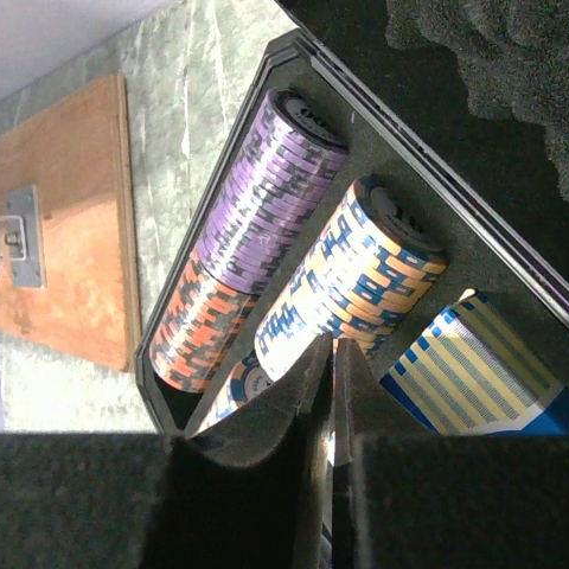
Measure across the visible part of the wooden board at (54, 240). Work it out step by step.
Physical span ~ 22.0 cm
Edges: (46, 109), (62, 351)
Span in pixels = sqrt((62 - 46)**2 + (351 - 109)**2) = 243 px
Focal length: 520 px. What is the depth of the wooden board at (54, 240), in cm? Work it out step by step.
Distance = focal length * physical span / span in pixels = 520 * 22.0 / 243 = 47.1 cm
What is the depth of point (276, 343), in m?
0.170
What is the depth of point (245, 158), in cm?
17.6
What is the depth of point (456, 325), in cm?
12.7
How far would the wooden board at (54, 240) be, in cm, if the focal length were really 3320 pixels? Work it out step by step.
Distance = focal length * physical span / span in pixels = 3320 * 22.0 / 243 = 300.6 cm
